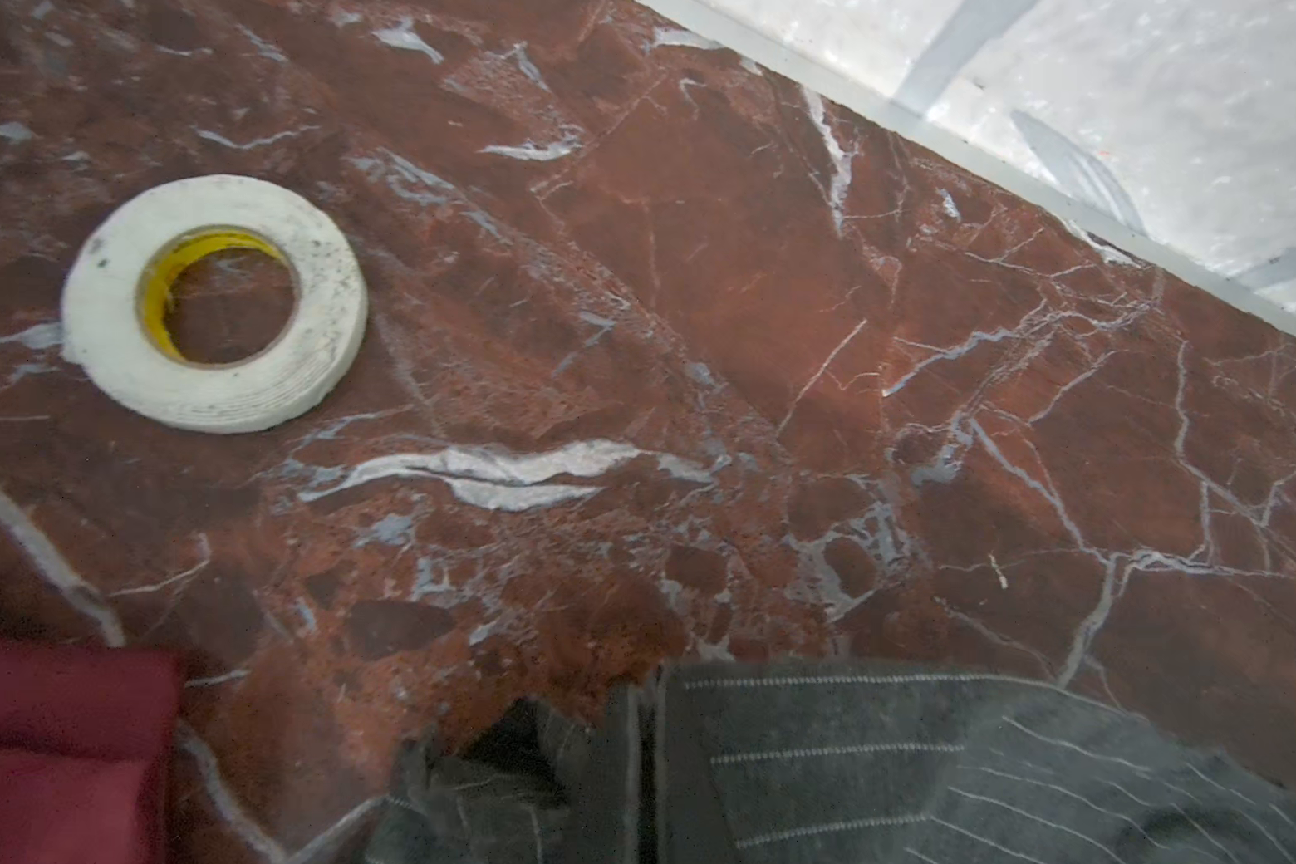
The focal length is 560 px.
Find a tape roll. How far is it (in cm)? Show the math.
Position in the image: (194, 218)
Endpoints: (159, 420), (276, 185)
Size in pixels = sqrt((276 - 159)^2 + (420 - 185)^2) = 263 px
True size: about 7.2 cm
Distance = focal length * true size / size in pixels = 560 * 7.2 / 263 = 15.3 cm
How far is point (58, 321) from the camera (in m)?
0.16
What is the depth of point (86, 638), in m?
0.14
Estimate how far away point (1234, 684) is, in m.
0.21
